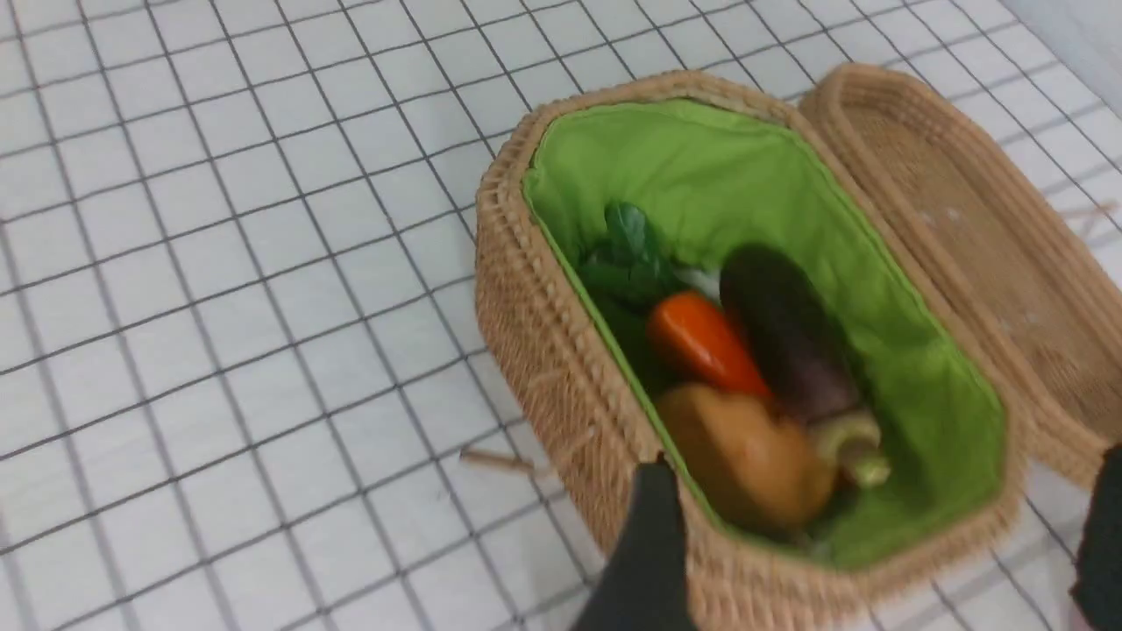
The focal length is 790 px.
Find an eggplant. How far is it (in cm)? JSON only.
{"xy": [789, 329], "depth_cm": 39.8}
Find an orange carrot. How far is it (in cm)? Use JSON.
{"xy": [691, 334], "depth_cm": 42.6}
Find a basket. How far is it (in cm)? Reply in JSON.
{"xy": [971, 217], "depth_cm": 51.4}
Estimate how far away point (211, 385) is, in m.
0.439
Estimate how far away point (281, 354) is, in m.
0.451
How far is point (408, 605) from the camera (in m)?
0.394
